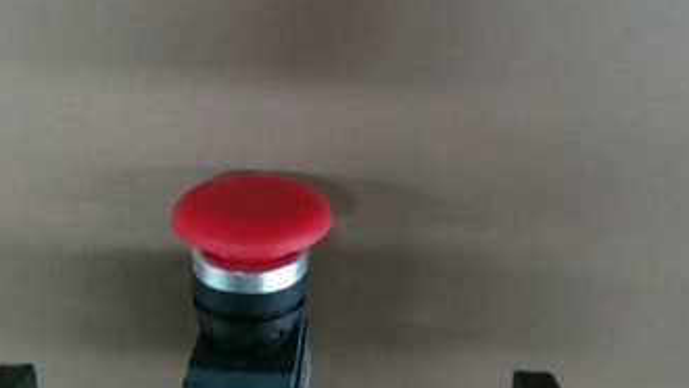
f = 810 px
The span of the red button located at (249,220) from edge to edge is 3.8 centimeters.
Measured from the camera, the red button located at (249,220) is 19.3 centimeters away.
